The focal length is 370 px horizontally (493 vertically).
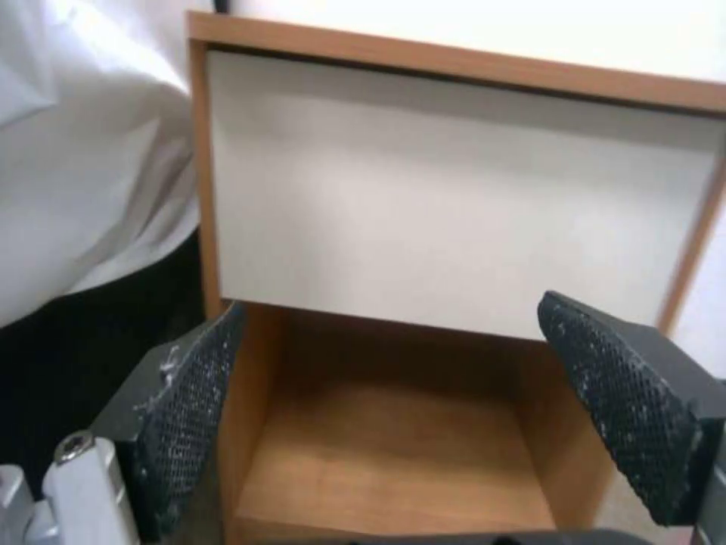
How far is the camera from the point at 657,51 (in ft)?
1.406

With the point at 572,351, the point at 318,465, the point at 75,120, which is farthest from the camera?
the point at 318,465

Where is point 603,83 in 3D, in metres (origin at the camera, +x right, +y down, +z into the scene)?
(0.159, -0.096, 0.240)

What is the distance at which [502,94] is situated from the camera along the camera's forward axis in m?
0.253

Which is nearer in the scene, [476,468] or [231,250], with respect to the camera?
[231,250]

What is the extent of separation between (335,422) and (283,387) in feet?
0.297

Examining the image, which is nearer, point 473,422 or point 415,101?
point 415,101

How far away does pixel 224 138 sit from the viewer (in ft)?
0.892

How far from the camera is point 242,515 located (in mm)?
405

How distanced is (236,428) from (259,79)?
0.867ft

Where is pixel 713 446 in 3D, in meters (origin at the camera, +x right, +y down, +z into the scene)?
(0.070, 0.025, 0.072)

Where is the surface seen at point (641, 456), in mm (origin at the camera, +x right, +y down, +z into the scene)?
(65, 31, 85)

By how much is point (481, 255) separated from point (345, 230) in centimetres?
10.9

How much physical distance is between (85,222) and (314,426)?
0.335 metres

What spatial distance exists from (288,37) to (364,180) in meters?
0.089

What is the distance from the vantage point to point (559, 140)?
0.263 meters

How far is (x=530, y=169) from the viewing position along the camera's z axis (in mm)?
270

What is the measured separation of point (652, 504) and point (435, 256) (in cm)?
21.8

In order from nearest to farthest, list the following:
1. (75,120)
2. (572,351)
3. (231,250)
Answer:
(572,351) → (75,120) → (231,250)

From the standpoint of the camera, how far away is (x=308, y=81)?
25.4 centimetres

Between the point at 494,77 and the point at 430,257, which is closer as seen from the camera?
the point at 494,77

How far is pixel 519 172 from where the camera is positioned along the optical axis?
0.888 feet

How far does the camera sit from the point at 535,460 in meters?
0.488
